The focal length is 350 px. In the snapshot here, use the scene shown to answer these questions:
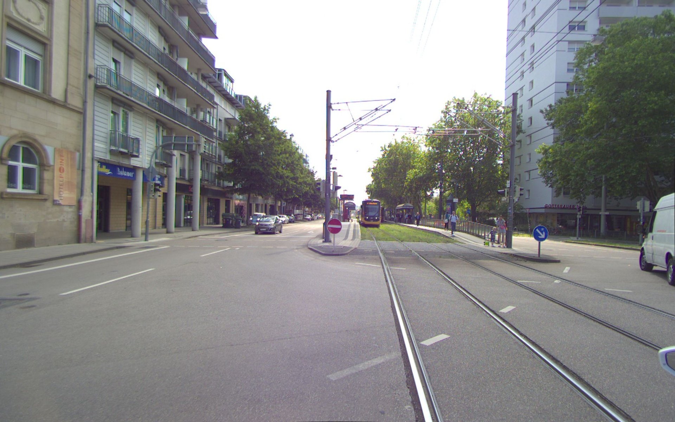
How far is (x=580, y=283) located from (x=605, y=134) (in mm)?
32039

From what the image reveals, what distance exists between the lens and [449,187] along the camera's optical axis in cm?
5598

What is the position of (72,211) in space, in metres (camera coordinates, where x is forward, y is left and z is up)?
(15.01, 11.61, 0.07)

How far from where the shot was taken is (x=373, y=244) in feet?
56.4

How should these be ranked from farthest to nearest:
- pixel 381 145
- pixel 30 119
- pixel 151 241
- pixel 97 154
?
pixel 381 145
pixel 151 241
pixel 97 154
pixel 30 119

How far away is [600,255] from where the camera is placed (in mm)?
14723

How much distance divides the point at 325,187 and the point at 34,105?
40.6 feet

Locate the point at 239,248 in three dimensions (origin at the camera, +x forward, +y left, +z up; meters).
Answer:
(15.16, 4.40, -1.48)

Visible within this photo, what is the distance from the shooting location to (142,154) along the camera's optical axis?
20.3 meters

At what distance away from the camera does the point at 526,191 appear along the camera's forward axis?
178ft

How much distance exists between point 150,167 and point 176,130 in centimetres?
673

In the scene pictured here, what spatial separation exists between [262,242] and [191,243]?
3.53m

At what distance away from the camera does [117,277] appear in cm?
852

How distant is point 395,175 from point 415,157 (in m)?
11.4

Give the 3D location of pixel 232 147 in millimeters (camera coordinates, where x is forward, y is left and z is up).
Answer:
(35749, 11084, 6555)

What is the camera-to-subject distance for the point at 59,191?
1426cm

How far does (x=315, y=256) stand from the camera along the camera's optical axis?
12.7 m

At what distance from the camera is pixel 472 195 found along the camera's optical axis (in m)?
55.8

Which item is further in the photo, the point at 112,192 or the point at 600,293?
the point at 112,192

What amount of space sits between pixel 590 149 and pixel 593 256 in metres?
23.6

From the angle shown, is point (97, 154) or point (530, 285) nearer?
point (530, 285)

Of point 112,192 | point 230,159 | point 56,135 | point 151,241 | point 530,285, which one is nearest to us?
point 530,285

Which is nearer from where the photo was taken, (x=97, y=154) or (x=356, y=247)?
(x=356, y=247)
